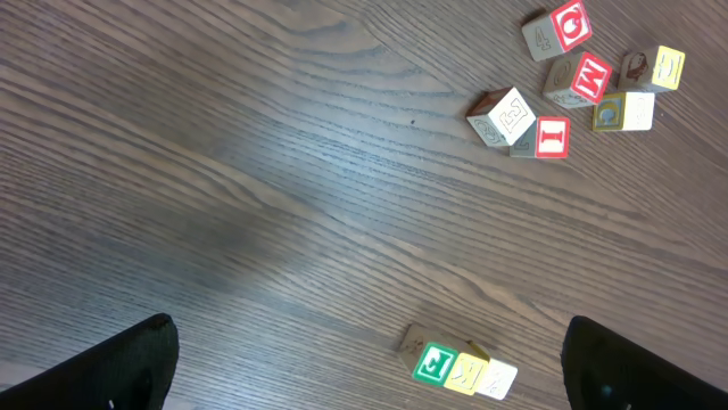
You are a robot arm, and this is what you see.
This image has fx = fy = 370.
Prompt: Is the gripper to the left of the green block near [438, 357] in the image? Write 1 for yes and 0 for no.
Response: 1

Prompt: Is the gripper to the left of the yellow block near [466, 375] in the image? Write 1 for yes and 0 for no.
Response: 1

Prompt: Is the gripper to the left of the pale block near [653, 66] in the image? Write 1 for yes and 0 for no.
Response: 1

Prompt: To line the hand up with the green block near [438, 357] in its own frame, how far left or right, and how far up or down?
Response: 5.5 cm to the right; 14.7 cm down.

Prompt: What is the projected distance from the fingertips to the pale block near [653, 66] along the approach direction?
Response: 24.3 cm.

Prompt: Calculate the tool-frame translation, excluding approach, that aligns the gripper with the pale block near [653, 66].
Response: 23.2 cm to the right; 4.3 cm up.

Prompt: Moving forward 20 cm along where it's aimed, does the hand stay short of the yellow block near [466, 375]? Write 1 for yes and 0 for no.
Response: 0

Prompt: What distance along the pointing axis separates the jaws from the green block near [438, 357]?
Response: 12.4 cm.

